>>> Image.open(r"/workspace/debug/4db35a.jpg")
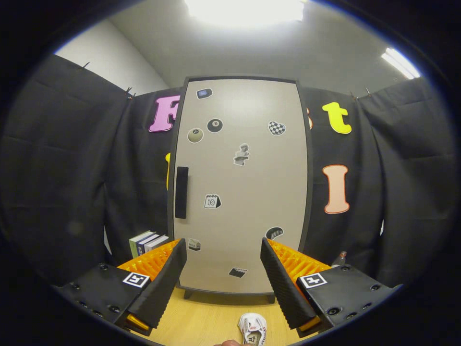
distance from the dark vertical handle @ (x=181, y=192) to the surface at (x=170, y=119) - 28.1 inches.
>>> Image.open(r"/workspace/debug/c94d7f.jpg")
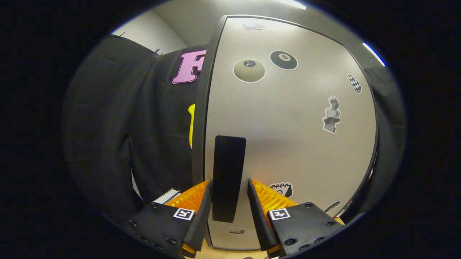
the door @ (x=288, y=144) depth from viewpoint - 5.5 inches.
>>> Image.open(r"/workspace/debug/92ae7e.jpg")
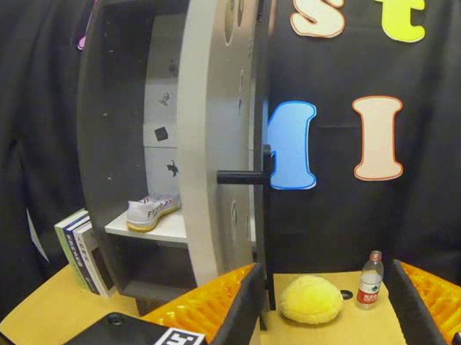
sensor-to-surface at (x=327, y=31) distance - 16.6 inches.
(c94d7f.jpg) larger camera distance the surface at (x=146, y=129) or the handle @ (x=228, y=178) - The surface at (x=146, y=129).
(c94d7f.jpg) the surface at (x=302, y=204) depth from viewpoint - 2.5 inches.
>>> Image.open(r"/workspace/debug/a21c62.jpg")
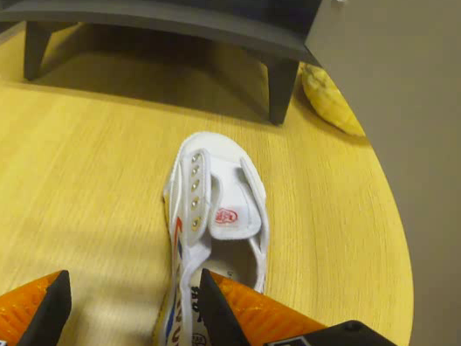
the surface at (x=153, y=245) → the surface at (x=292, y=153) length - 7.5 inches.
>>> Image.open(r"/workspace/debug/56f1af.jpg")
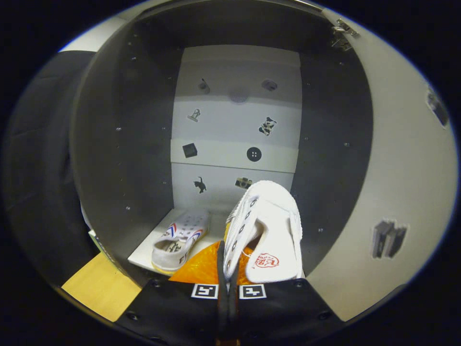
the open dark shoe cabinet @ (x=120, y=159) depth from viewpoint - 8.8 inches.
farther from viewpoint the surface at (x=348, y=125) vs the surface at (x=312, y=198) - The surface at (x=312, y=198).
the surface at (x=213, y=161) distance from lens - 16.8 inches.
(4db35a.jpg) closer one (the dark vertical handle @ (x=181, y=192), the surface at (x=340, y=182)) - The dark vertical handle @ (x=181, y=192).
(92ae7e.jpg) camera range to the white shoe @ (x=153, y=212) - 12.0 inches.
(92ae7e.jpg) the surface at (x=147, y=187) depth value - 16.5 inches.
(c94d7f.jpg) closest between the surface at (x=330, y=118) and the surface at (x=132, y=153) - The surface at (x=330, y=118).
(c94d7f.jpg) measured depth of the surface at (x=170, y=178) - 22.4 inches.
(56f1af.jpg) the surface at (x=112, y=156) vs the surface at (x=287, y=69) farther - The surface at (x=287, y=69).
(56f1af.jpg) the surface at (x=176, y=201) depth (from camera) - 18.4 inches.
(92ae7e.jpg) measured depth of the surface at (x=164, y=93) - 15.5 inches.
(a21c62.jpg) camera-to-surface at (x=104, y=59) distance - 13.6 inches.
